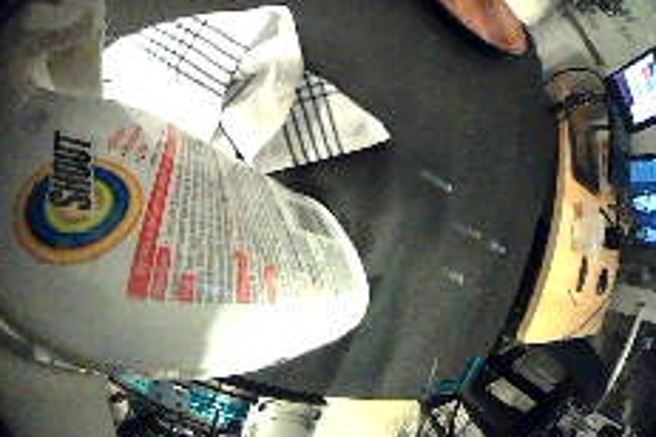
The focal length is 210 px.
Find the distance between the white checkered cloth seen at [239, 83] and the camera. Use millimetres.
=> 153
